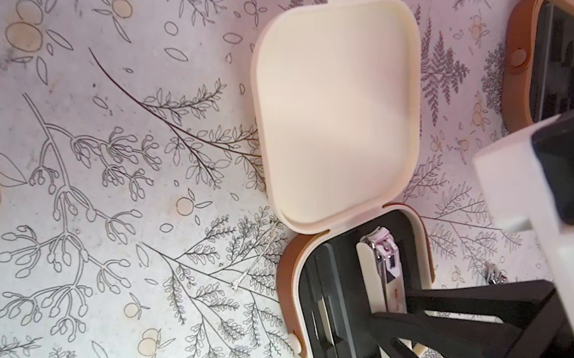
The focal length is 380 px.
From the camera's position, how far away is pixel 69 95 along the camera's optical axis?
0.166m

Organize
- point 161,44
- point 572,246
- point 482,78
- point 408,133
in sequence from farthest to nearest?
point 482,78 → point 408,133 → point 161,44 → point 572,246

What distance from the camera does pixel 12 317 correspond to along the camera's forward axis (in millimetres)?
155

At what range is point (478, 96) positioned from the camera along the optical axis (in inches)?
11.67

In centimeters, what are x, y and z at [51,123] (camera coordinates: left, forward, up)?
(10.1, 16.3, 2.2)

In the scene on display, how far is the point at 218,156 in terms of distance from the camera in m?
0.198

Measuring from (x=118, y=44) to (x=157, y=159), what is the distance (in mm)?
51

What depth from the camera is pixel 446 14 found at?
0.908 feet

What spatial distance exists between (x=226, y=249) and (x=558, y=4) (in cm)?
31.9

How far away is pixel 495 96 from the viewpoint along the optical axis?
30.7 centimetres

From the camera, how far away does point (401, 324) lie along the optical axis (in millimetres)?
187

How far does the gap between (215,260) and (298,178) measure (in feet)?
0.197

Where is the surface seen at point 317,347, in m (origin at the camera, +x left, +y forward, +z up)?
(-0.018, 0.214, -0.094)

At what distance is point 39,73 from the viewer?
161 mm

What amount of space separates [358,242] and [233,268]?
0.256ft

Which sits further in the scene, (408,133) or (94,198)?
(408,133)

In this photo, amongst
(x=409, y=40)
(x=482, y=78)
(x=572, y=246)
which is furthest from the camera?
(x=482, y=78)

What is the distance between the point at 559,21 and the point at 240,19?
0.897ft

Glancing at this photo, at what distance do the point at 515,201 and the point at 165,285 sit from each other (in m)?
0.156

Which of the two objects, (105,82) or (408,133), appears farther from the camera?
(408,133)

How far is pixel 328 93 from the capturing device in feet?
0.683

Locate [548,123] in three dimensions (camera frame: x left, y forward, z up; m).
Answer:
(-0.081, 0.120, 0.015)
